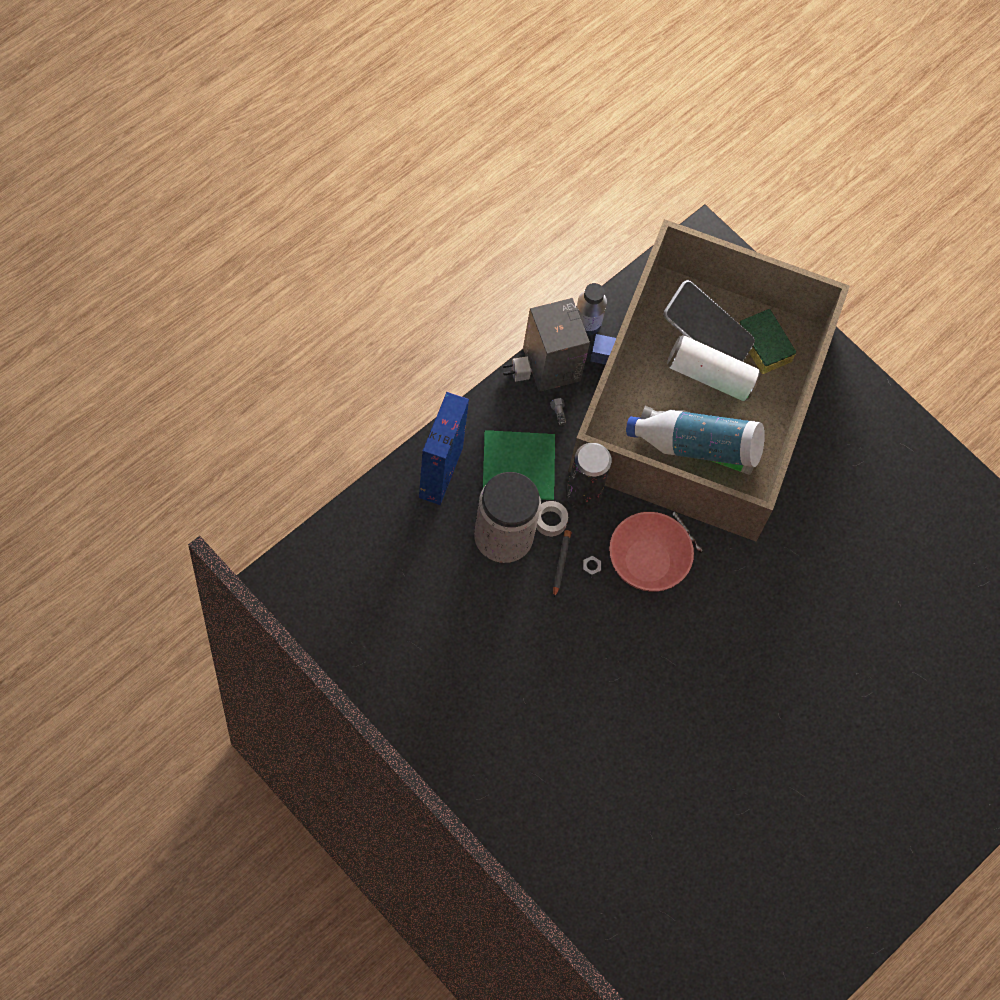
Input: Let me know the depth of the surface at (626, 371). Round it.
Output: Around 2.9 meters.
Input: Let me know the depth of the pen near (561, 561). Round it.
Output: Around 2.8 meters.
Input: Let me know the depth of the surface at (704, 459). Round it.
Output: Around 2.8 meters.
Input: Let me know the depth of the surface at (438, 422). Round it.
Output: Around 2.7 meters.
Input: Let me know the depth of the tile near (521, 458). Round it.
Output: Around 2.8 meters.
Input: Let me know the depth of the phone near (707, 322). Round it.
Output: Around 2.9 meters.
